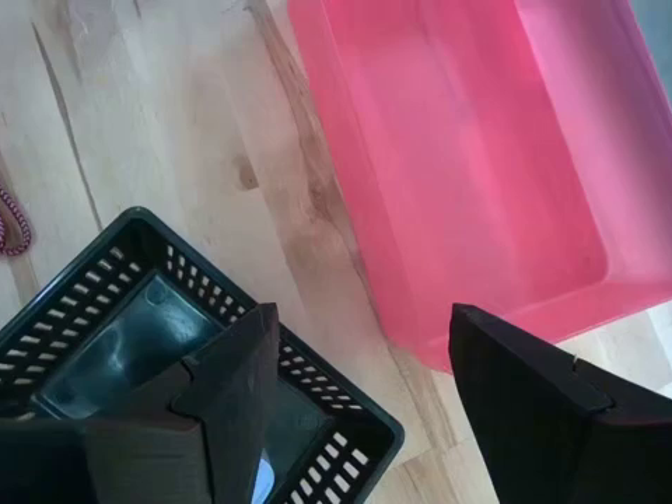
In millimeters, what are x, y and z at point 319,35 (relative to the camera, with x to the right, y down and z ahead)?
(-8, -111, 232)

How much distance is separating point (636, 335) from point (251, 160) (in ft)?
0.899

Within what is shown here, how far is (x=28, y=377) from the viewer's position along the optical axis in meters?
0.199

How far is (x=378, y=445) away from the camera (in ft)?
0.665

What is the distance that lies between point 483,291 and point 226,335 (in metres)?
0.226

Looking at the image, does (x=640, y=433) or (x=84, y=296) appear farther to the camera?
(x=84, y=296)

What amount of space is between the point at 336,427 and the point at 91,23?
0.853 feet

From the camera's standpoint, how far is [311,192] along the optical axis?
0.267 metres

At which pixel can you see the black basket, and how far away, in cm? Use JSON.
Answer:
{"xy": [151, 350], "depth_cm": 22.8}

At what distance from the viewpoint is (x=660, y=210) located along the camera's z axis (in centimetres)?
27.3

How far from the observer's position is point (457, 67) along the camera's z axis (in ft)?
1.005

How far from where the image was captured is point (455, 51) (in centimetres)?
30.8

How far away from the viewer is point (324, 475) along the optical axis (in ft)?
0.713

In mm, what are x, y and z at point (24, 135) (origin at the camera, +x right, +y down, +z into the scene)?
(-162, -61, 233)

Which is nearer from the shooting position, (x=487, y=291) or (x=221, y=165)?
(x=221, y=165)

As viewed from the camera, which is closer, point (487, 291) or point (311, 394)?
point (311, 394)

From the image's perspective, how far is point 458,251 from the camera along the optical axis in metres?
0.283

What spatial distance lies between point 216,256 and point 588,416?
211mm
